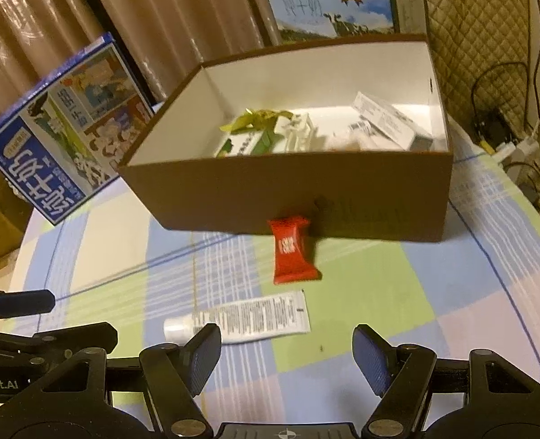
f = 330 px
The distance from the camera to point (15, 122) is 0.403 m.
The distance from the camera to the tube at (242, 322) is 0.309 m.
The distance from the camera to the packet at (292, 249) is 0.325 m.
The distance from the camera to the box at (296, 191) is 0.304 m.
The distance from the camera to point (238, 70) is 0.484 m.
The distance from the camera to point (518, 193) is 0.306 m.
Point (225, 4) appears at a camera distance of 1.291 m.
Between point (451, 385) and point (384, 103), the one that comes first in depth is point (451, 385).
